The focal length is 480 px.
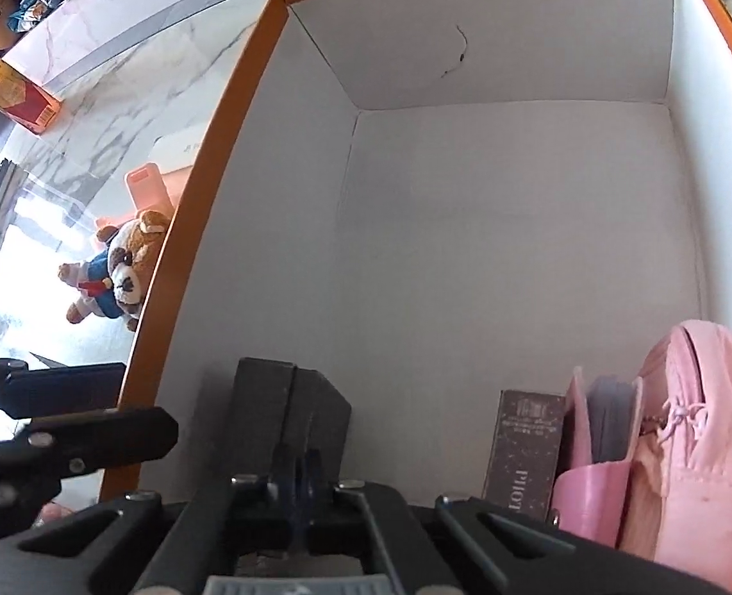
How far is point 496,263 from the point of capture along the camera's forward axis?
242 millimetres

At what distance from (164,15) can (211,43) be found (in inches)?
61.55

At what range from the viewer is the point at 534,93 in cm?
26.5

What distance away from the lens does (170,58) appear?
488 millimetres

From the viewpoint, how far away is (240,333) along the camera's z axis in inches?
8.08

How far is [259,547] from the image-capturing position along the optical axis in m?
0.08

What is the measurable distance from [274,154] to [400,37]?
10.5cm

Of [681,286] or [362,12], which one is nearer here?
[681,286]

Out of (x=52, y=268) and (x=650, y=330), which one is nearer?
(x=650, y=330)

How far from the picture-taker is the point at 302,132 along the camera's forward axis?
0.25 metres

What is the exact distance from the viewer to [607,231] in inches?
8.88

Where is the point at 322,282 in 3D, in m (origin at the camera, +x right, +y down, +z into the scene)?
(-0.025, -0.009, 0.270)

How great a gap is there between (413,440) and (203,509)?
152 mm

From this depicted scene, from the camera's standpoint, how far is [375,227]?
10.86 inches

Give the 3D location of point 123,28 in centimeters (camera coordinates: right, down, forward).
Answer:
(-101.5, -123.4, 169.2)

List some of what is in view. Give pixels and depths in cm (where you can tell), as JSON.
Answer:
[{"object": "black case", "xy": [289, 414]}, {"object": "dark Pilot box", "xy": [524, 453], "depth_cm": 14.8}, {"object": "pink pouch", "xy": [705, 440], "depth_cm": 10.7}]

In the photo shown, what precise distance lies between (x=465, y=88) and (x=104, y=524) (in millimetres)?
288

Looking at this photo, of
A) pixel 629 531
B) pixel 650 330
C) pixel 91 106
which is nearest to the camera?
pixel 629 531
